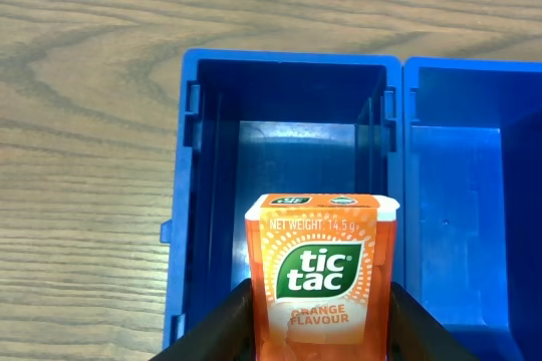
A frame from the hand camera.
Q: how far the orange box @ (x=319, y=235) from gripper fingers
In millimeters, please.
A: 30 millimeters
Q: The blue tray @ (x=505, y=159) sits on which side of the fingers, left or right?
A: Right
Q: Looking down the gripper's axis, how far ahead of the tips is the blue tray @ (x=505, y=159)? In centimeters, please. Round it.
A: 14 centimeters
